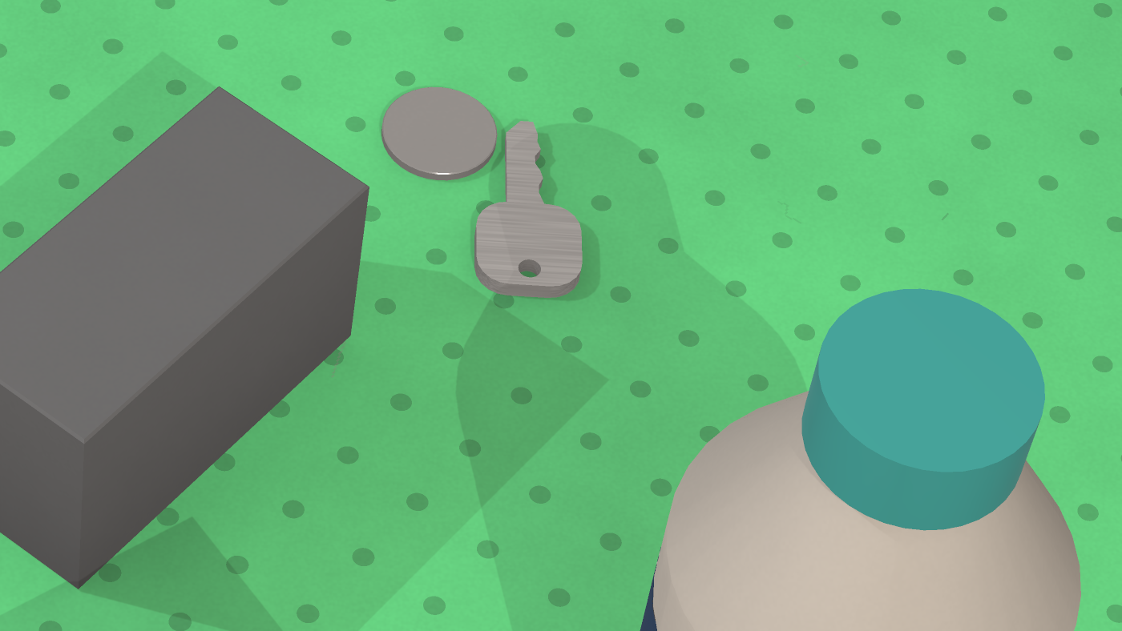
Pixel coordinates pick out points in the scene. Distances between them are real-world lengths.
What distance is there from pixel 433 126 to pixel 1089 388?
0.126 meters

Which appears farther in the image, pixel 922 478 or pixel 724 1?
pixel 724 1

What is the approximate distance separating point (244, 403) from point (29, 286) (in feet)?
0.154

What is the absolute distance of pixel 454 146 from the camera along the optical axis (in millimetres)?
701

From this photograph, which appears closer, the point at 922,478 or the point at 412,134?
the point at 922,478

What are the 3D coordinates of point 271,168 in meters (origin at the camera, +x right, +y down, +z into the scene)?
(-0.048, -0.024, 0.642)

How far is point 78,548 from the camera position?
0.626 meters

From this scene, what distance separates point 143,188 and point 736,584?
15.4 centimetres

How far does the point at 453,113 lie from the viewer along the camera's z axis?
0.706 metres

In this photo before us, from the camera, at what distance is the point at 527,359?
2.217 feet

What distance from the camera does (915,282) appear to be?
2.286 feet

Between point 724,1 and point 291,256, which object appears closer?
point 291,256

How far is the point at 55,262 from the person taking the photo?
0.624 metres

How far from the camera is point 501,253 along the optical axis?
0.685 meters

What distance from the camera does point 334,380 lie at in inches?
26.29

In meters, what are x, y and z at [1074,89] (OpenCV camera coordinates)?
(0.096, -0.042, 0.731)

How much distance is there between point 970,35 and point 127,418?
202 mm
